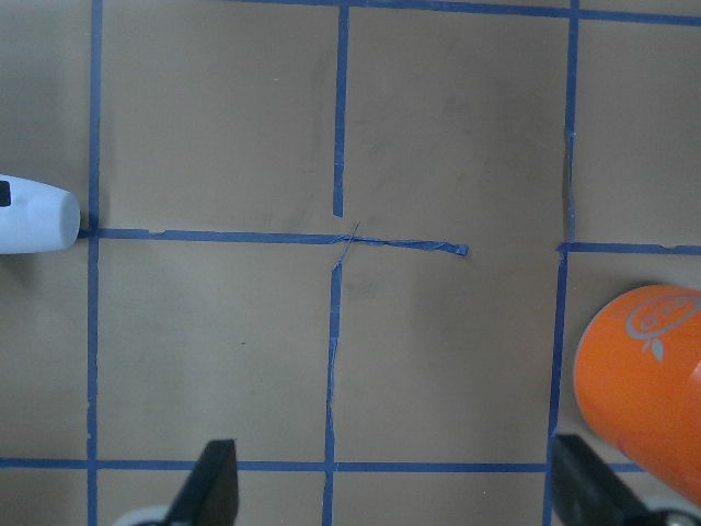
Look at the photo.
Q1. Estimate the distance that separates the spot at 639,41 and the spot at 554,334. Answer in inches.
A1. 12 in

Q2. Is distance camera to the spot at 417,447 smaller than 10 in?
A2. No

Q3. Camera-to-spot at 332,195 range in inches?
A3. 20 in

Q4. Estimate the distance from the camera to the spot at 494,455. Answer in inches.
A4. 21 in

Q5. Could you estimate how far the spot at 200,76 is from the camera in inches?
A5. 20 in

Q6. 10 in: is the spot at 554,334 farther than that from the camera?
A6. Yes

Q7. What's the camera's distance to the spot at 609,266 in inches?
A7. 21 in

